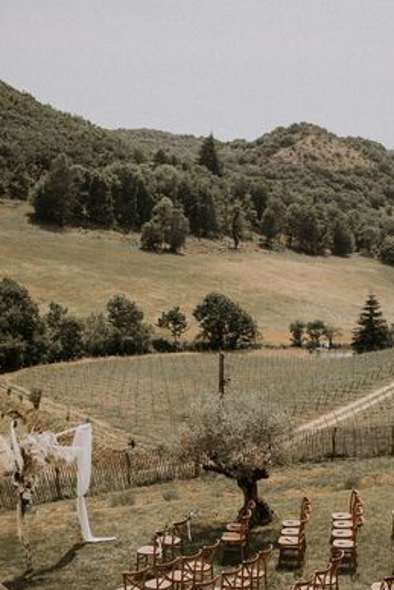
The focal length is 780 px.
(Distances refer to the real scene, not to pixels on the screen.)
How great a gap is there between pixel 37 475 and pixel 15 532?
3664 millimetres

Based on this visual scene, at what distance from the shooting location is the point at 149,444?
45.1 m

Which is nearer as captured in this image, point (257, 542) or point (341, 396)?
point (257, 542)

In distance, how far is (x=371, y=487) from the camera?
27.1m

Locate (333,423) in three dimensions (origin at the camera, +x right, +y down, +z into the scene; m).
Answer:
(8.10, 7.66, 45.28)

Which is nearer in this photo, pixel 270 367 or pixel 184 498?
pixel 184 498

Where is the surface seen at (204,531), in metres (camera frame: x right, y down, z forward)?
(0.23, 7.06, 22.97)

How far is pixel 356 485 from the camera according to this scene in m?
27.6

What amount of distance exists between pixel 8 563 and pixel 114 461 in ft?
31.5

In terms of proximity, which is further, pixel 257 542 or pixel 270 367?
pixel 270 367

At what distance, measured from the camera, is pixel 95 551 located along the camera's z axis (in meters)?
21.6

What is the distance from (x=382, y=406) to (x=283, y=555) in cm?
3067

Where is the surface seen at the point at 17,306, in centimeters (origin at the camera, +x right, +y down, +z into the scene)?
(-1800, 126, 7988)

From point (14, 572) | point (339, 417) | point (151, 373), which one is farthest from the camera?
point (151, 373)

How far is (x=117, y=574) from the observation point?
65.2 feet

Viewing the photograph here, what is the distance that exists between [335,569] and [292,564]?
239 cm

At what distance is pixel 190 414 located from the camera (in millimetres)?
22691

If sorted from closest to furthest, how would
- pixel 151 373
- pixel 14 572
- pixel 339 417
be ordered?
1. pixel 14 572
2. pixel 339 417
3. pixel 151 373

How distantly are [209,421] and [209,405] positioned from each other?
30.3 inches

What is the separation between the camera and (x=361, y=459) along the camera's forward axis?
3258 centimetres

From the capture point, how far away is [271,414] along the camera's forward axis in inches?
889

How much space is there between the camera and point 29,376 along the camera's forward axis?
69.7 m

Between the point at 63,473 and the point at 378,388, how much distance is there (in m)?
32.7
